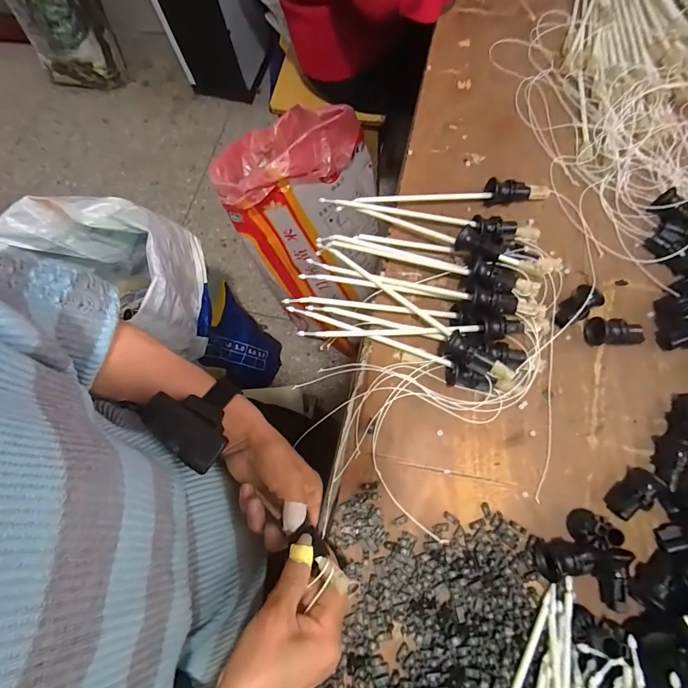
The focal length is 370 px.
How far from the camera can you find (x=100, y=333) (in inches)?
11.83

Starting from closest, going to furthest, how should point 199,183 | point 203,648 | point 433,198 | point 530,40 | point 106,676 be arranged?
point 106,676 → point 203,648 → point 433,198 → point 530,40 → point 199,183

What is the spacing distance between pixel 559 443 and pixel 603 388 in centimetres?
7.4

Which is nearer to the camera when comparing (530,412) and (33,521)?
(33,521)

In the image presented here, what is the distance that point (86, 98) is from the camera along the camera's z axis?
1419 millimetres

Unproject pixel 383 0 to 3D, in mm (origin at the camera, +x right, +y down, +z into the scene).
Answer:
(52, -447, 483)

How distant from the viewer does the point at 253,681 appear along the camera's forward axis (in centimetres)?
23.8

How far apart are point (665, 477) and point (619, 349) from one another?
0.124 metres

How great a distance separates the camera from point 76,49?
4.105ft

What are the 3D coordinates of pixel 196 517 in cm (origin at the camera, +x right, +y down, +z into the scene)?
(-12.6, 14.8, 31.7)

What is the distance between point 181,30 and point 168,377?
1.454m

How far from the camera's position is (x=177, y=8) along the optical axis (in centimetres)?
117.0

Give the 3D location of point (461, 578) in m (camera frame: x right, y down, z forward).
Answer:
(0.103, 0.205, 0.326)

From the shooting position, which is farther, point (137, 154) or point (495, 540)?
point (137, 154)

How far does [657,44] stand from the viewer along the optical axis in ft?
1.472

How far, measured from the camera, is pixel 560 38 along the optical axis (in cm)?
50.0

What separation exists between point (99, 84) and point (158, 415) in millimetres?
1638

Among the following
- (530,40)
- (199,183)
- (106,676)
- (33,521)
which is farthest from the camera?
(199,183)

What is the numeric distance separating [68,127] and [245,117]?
0.695 m

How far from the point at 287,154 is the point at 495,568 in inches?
23.46

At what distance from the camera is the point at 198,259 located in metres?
0.701

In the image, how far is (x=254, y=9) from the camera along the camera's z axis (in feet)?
3.413

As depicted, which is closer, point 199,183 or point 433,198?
point 433,198
